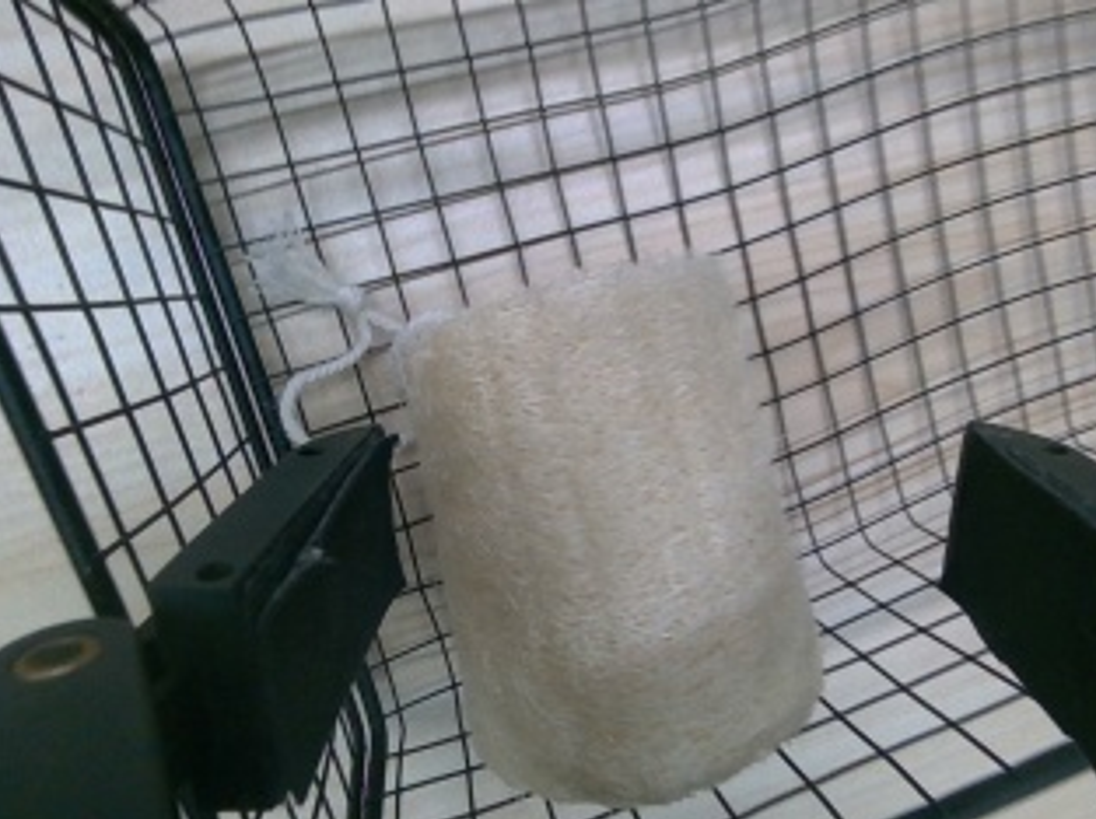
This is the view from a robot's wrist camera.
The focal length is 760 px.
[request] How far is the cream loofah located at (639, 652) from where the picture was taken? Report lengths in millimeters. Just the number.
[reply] 111
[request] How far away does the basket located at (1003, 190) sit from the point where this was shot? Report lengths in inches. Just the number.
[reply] 7.5
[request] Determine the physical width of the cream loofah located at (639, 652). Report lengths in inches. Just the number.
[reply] 2.2
